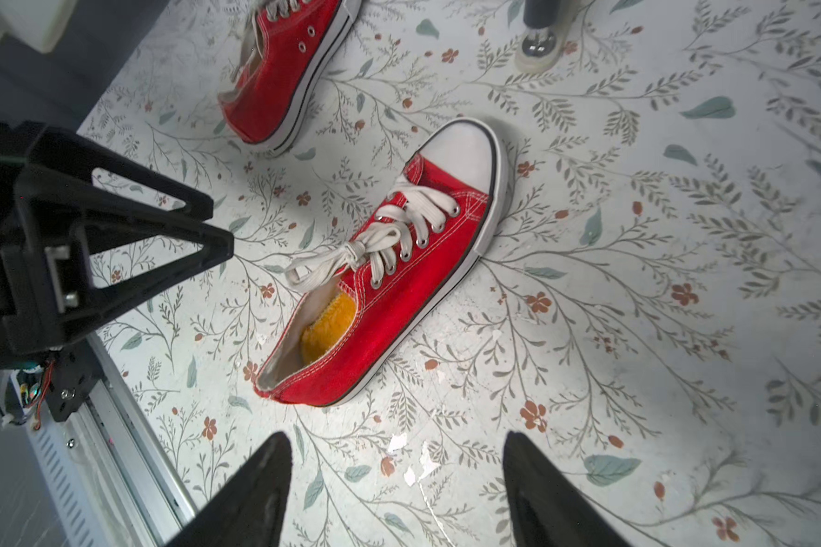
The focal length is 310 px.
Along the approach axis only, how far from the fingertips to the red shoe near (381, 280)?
123 millimeters
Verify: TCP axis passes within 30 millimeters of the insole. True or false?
false
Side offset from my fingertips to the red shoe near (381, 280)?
left 14 millimeters
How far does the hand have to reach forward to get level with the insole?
129 millimeters
